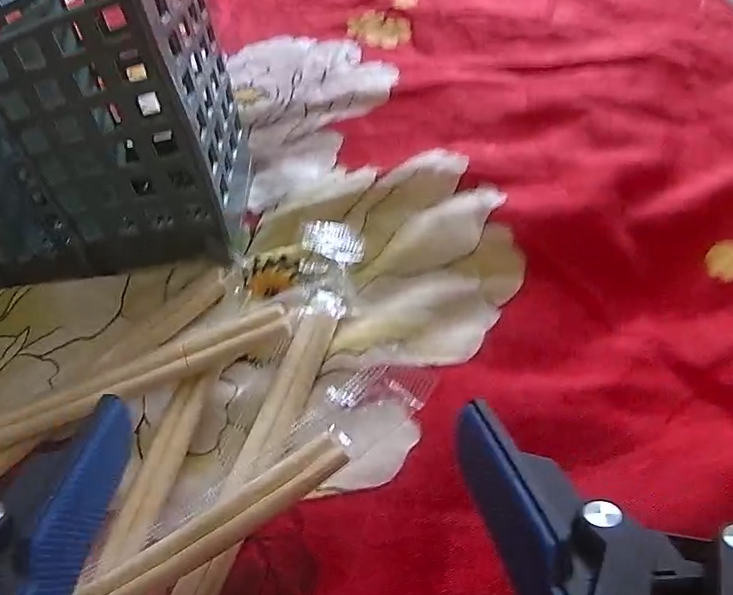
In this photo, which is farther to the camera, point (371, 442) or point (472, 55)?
point (472, 55)

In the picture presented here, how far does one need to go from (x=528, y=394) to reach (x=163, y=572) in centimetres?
10.5

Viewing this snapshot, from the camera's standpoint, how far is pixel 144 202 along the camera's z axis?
16.4cm

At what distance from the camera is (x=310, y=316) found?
16.4 cm

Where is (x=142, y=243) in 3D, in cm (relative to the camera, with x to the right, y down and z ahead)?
(-8.0, -1.9, 17.6)

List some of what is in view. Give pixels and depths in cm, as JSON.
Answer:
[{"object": "chopsticks", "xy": [162, 480], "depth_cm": 13.0}]

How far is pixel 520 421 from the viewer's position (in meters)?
0.136

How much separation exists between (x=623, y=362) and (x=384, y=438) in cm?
7.4

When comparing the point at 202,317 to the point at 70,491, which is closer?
the point at 70,491

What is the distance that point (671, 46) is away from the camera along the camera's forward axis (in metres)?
0.233

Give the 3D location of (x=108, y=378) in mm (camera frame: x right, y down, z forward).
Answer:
(-78, 25, 145)

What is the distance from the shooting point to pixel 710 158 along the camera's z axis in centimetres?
18.2

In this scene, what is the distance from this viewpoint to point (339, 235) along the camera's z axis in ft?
0.590

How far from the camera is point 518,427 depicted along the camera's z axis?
135mm

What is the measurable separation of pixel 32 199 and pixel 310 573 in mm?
153

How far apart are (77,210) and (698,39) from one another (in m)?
0.331

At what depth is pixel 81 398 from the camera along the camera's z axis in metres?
0.140

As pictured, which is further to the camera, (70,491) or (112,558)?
(112,558)
